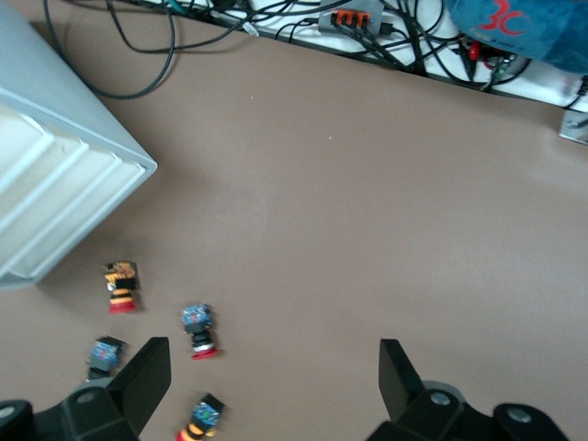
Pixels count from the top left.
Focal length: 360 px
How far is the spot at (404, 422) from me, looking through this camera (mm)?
91
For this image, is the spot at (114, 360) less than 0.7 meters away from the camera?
Yes
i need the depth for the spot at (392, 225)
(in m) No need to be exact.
0.53
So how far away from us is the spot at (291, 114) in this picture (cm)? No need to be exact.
56
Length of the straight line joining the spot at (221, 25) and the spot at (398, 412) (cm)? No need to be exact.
62
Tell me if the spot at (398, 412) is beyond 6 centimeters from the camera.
Yes
